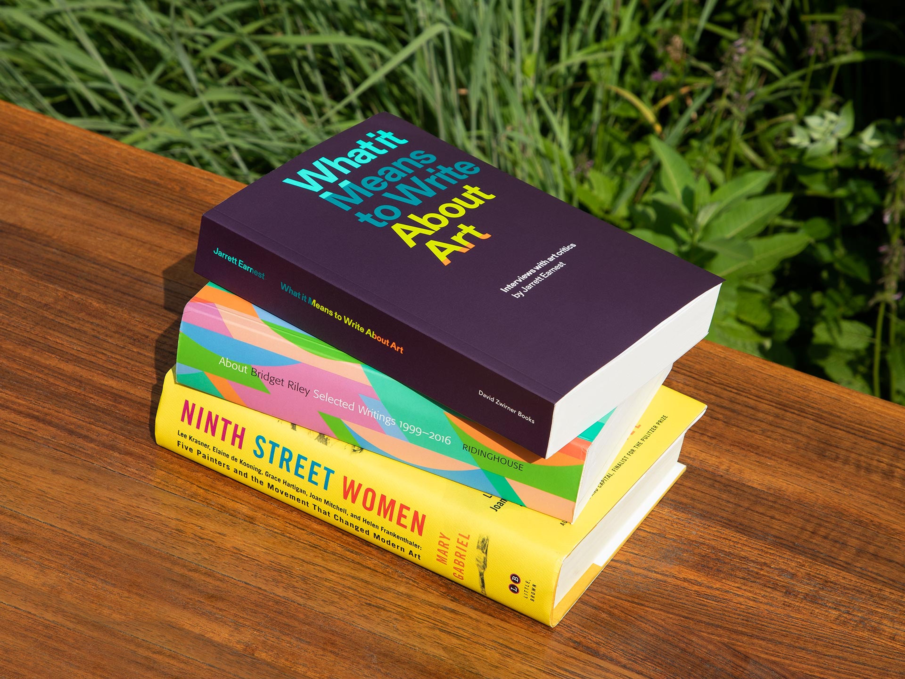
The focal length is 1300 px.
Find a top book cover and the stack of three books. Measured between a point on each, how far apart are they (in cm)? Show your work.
Top book cover: pixel (456, 280), depth ~ 58.8 cm
Stack of three books: pixel (442, 363), depth ~ 56.2 cm
Offset across the image ~ 3.8 cm
Depth offset = 58.8 - 56.2 = 2.6 cm
Straight-line distance = sqrt(offset across the image**2 + depth offset**2) = sqrt(3.8**2 + 2.6**2) = 4.6 cm
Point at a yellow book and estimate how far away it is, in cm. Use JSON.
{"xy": [432, 502], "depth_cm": 58.8}
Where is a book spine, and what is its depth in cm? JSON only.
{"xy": [367, 405], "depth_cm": 59.4}
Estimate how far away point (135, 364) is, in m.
0.692
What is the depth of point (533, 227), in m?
0.627
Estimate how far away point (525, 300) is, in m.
0.582
